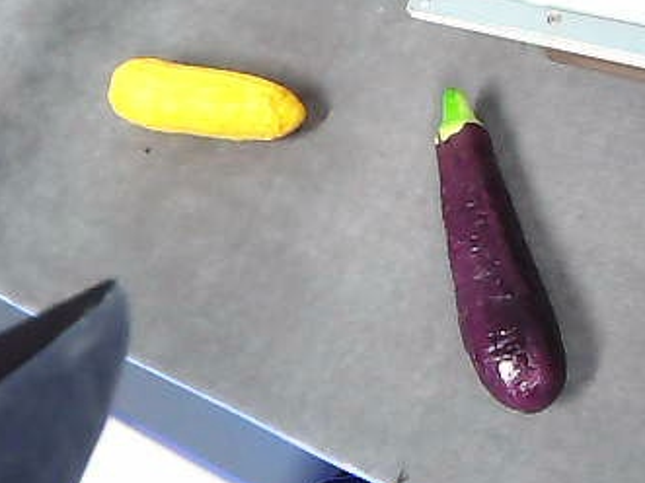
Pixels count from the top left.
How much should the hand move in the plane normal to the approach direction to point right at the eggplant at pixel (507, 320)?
3.1 cm to the right, then 15.5 cm down.
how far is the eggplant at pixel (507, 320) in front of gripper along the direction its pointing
23.0 cm.
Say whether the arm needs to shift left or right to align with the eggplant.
Right.
